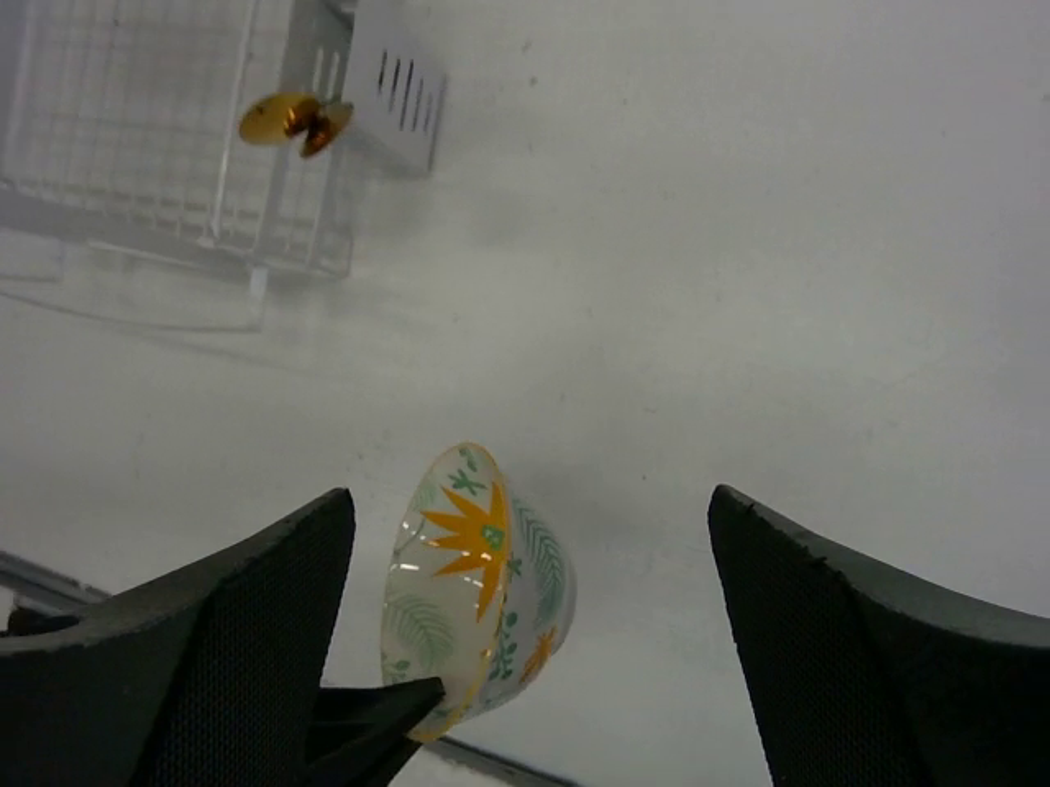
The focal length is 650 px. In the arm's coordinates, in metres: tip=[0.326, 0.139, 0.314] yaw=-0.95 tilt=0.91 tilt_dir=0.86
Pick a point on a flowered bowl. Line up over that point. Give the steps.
Flowered bowl: at (479, 605)
Going straight down, the gripper lands at: (670, 428)
Offset right in the image ≈ -0.073 m
Offset up in the image ≈ -0.080 m
Image right, in the arm's axes = (cos(yaw), sin(yaw)) = (cos(-0.95), sin(-0.95)) = (0.582, -0.813)
Image up, in the arm's axes = (-sin(yaw), cos(yaw)) = (0.813, 0.582)
Move = offset right × image right + offset up × image up = -0.073 × (0.582, -0.813) + (-0.080) × (0.813, 0.582) = (-0.108, 0.013) m
Target = tip + move = (0.326, 0.139) + (-0.108, 0.013) = (0.218, 0.152) m
Distance to move = √((-0.108)² + 0.013²) = 0.109 m
Lined up already (within 0.02 m)? 0.109 ≥ 0.02, so no
